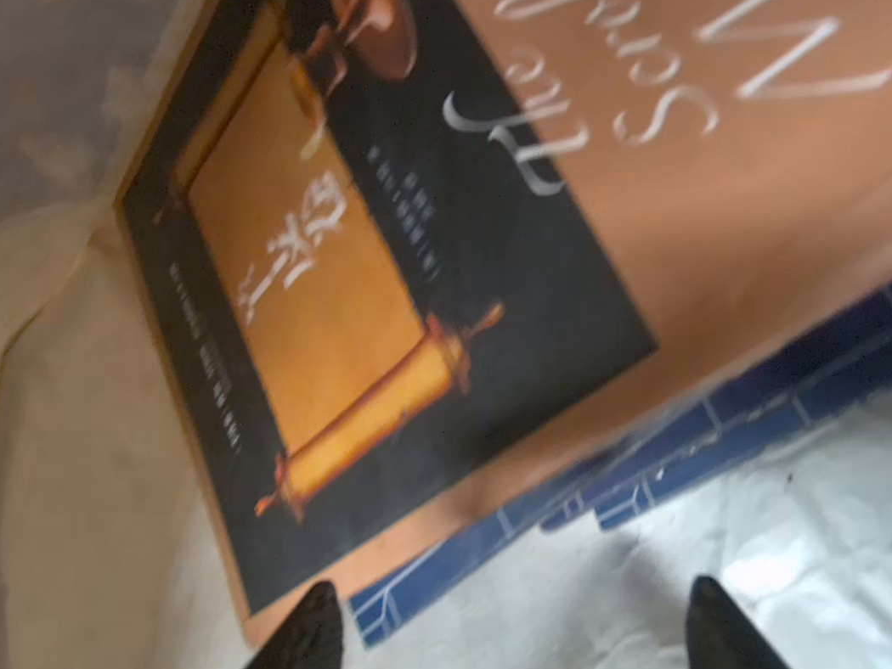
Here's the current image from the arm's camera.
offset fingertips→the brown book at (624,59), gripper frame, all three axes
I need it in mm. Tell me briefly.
Estimate: 17mm to the right, 77mm up and 35mm forward.
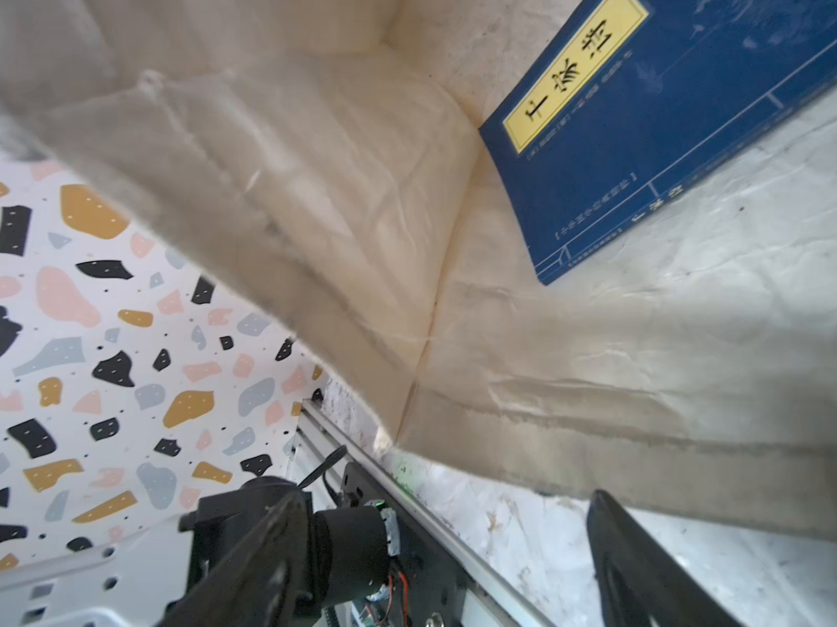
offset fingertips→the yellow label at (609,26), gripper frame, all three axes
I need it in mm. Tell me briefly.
Estimate: 79mm to the right, 127mm up and 152mm forward.
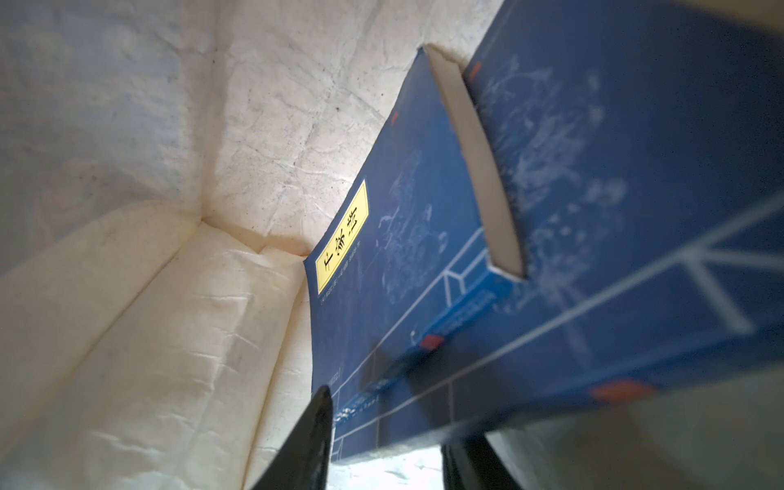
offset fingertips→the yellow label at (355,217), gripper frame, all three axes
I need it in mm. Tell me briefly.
Estimate: 18mm to the left, 33mm up and 77mm forward.
